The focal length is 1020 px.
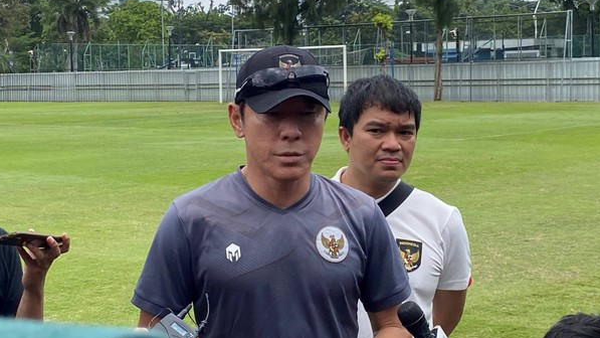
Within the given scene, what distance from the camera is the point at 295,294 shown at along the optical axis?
2.57 m

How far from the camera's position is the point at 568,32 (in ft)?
152

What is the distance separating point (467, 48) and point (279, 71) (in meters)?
49.6

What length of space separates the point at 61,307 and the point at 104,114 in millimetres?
33012

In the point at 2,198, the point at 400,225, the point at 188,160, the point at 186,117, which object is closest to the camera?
the point at 400,225

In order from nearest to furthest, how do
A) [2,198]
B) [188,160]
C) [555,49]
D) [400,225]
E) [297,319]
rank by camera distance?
[297,319]
[400,225]
[2,198]
[188,160]
[555,49]

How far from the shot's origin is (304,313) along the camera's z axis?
2.59m

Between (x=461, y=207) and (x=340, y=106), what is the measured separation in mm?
9067

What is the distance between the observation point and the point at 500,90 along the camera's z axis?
48332 mm

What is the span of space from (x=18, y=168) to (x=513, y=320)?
13229 mm

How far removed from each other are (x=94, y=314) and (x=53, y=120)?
29610mm

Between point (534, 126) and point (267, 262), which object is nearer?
point (267, 262)

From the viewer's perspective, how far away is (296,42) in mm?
57016

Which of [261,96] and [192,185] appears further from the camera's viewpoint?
[192,185]

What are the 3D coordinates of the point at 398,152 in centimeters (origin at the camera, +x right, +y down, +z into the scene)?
(36, -6, 378)

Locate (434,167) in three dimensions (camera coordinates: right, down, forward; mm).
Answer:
(2326, -26, 17660)

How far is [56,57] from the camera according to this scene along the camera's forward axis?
214 ft

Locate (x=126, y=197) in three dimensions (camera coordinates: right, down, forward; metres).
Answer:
(-2.44, 0.40, 14.39)

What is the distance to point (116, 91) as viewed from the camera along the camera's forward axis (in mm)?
60350

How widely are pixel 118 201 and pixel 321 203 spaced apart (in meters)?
11.6

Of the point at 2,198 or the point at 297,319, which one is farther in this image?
the point at 2,198

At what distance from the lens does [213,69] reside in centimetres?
5554

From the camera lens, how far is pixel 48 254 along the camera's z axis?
3158mm
